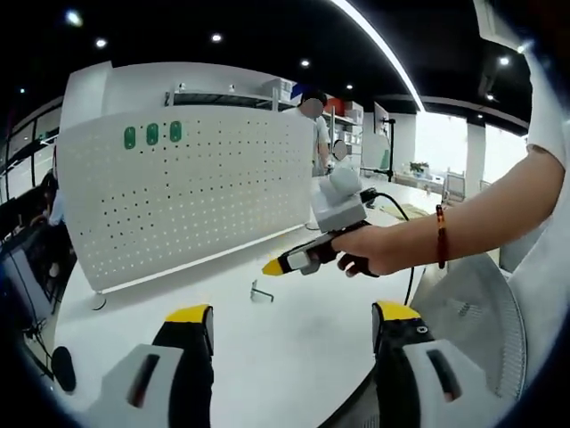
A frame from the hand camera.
For point [277, 86] and point [370, 347], how much farther from the camera is the first? A rough figure will do.
2294 millimetres.
How far are point [370, 347] and point [328, 198] from each other? A rough figure will do.
234 millimetres.
depth of point [347, 300]
A rough figure will do.
323 millimetres.
From this vantage point, how far off is point [394, 320]? A rough figure will do.
78 millimetres.
What's the camera depth reading for point [366, 124]? A rough figure will do.
4827 millimetres.
